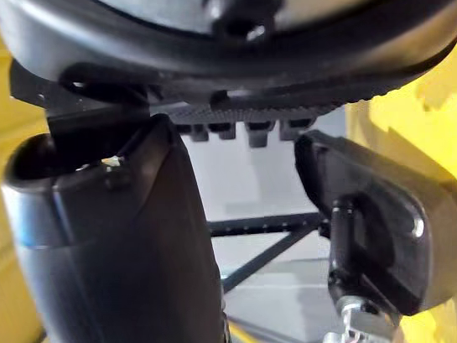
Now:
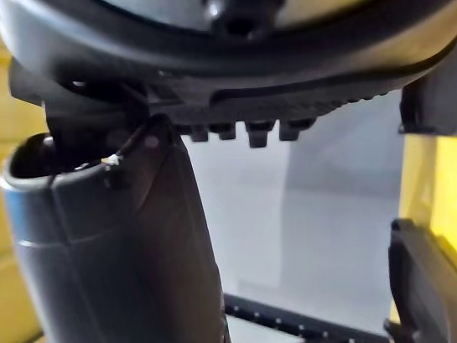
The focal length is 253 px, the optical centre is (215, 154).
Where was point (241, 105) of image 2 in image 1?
on the gripper
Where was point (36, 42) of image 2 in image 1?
on the gripper
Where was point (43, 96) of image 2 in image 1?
on the gripper
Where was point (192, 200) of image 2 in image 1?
on the gripper
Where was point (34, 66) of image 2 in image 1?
on the gripper
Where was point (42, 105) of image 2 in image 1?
on the gripper
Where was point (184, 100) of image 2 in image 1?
on the gripper
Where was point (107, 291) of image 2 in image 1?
on the gripper
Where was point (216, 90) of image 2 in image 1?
on the gripper
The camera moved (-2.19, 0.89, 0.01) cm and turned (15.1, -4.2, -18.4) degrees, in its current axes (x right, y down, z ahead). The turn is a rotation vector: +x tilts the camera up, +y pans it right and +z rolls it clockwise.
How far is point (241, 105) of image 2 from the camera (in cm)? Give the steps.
Same point in image 1: it moves with the camera, so can't triangulate
Depth ≈ 8.0 cm
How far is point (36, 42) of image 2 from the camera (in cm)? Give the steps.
Same point in image 1: it moves with the camera, so can't triangulate
Depth ≈ 6.0 cm
